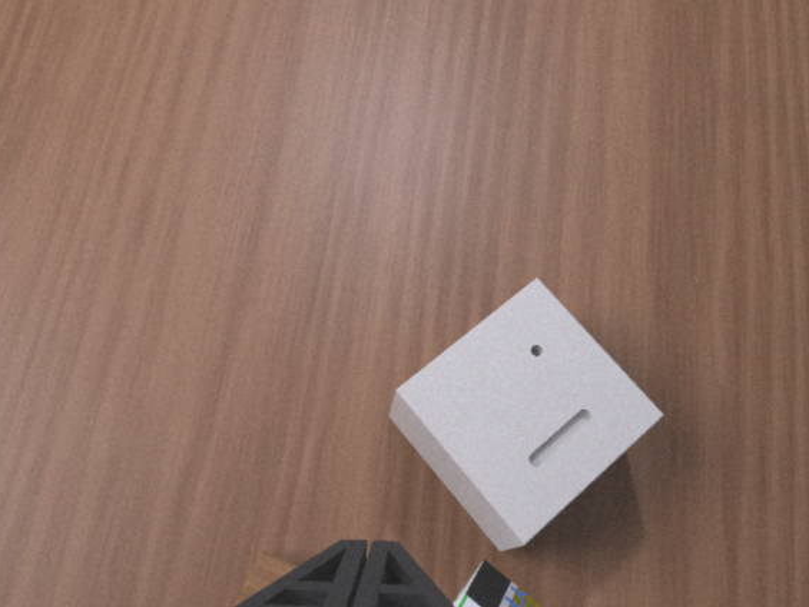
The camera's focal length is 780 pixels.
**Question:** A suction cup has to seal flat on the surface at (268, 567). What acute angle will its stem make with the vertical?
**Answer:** ~0°

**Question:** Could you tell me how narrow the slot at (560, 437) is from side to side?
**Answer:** ~0.2 inches

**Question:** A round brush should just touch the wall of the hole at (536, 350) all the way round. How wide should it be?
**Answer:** ~0.2 inches

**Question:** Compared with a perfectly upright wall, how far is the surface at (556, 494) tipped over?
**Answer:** ~90°

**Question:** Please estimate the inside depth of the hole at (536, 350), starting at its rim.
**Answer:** ~0.2 inches

